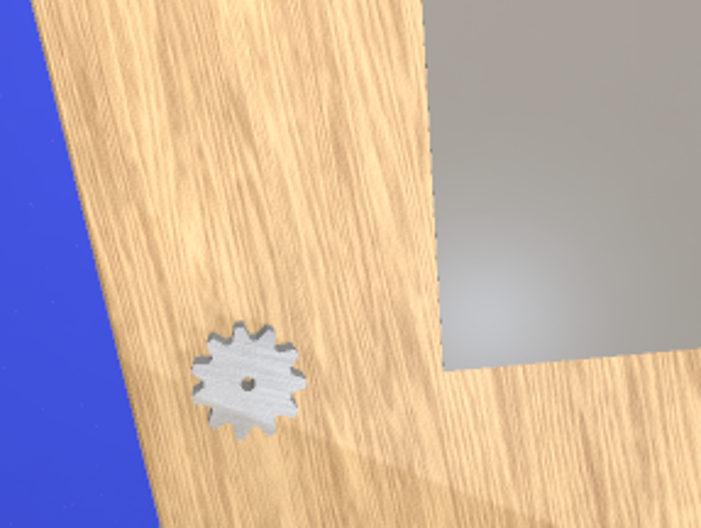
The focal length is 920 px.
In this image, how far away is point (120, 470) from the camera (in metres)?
1.31

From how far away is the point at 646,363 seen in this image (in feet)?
1.45

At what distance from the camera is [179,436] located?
1.361 feet

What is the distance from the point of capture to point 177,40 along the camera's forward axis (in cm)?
40.2

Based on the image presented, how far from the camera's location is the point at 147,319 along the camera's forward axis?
16.10 inches

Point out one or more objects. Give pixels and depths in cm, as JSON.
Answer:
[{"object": "gear", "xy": [247, 394], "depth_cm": 39.7}]

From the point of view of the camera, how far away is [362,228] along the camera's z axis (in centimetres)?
42.0
